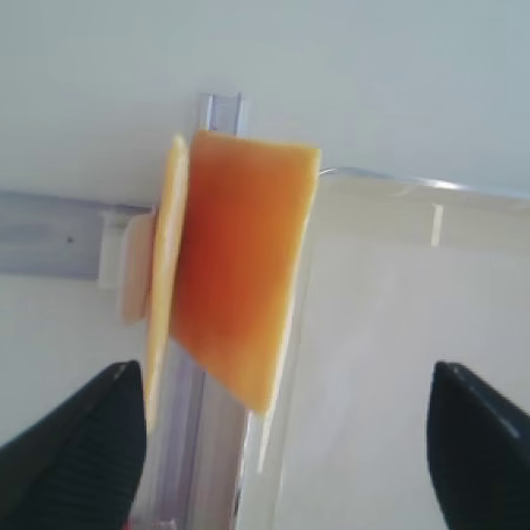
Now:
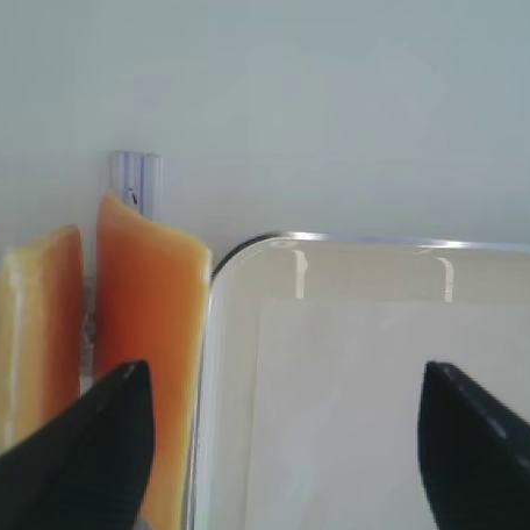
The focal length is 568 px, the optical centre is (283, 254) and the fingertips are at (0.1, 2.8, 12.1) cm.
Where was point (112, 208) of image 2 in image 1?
[209, 139]
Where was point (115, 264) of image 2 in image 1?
[210, 188]
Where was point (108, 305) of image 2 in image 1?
[197, 226]
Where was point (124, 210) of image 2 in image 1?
[226, 138]
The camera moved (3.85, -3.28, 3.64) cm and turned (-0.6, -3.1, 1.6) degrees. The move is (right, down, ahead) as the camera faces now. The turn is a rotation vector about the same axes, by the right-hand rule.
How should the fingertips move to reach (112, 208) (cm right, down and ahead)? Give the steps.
Same point in image 1: (209, 139)
Lens distortion: small
Without the rotation = (209, 139) rotated by (0.6, 3.1, -1.6) degrees = (237, 135)
Shift in x = 237 − 112 = 125 px
Pixels from centre = 237 − 283 = -46 px
Depth = (focal length × move right − pixels from centre × move ahead) ÷ shift = (568 × 3.85 − (-46) × 3.64) ÷ 125 = (2186.8 − (-167.44)) ÷ 125 = 2354.24 ÷ 125 = 18.8 cm
Right of the camera = (x − centre x) × depth ÷ focal length = (112 − 283) × 18.8 ÷ 568 = -5.7 cm
Down from the camera = (y − centre y) × depth ÷ focal length = (208 − 254) × 18.8 ÷ 568 = -1.5 cm
Offset = (right, down, depth) − fingertips = (-5.7, -1.5, 18.8) − (0.1, 2.8, 12.1) = (-5.8, -4.3, 6.7) cm
Between the fingers? no
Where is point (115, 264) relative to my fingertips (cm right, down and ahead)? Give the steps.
Same point in image 1: (210, 188)
Lens distortion: small
Without the rotation = (210, 188) rotated by (0.6, 3.1, -1.6) degrees = (239, 184)
Shift in x = 239 − 115 = 124 px
Pixels from centre = 239 − 283 = -44 px
Depth = (focal length × move right − pixels from centre × move ahead) ÷ shift = (568 × 3.85 − (-44) × 3.64) ÷ 124 = (2186.8 − (-160.16)) ÷ 124 = 2346.96 ÷ 124 = 18.9 cm
Right of the camera = (x − centre x) × depth ÷ focal length = (115 − 283) × 18.9 ÷ 568 = -5.6 cm
Down from the camera = (y − centre y) × depth ÷ focal length = (264 − 254) × 18.9 ÷ 568 = 0.3 cm
Offset = (right, down, depth) − fingertips = (-5.6, 0.3, 18.9) − (0.1, 2.8, 12.1) = (-5.7, -2.5, 6.8) cm
Between the fingers? no
